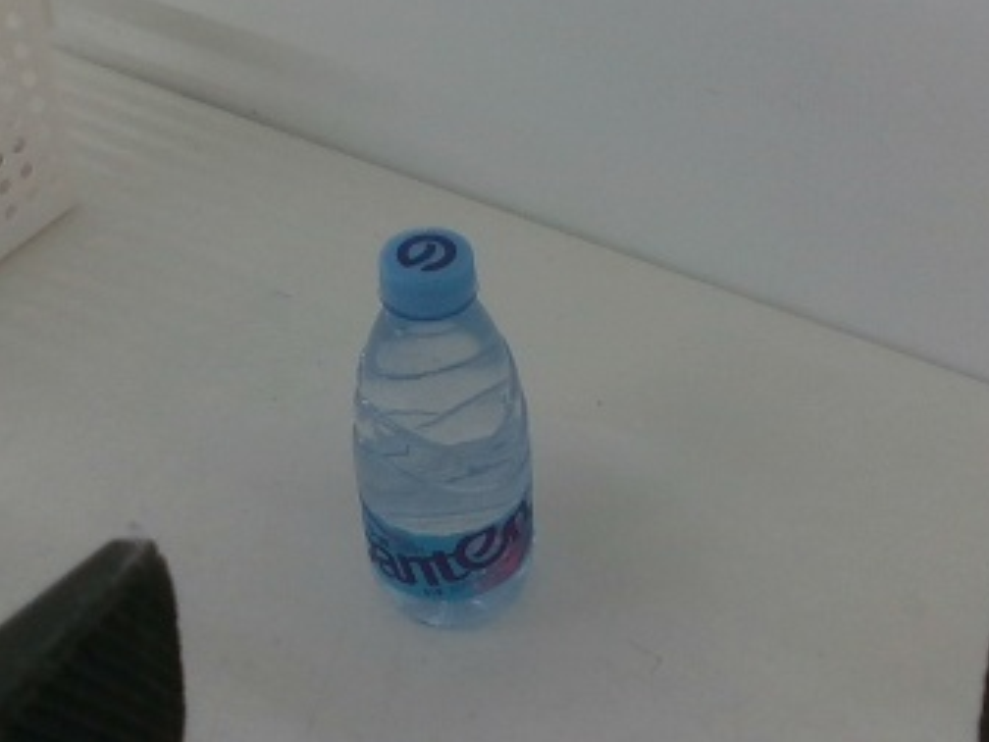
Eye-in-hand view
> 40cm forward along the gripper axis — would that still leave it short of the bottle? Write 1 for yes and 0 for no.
0
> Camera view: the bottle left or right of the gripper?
Left.
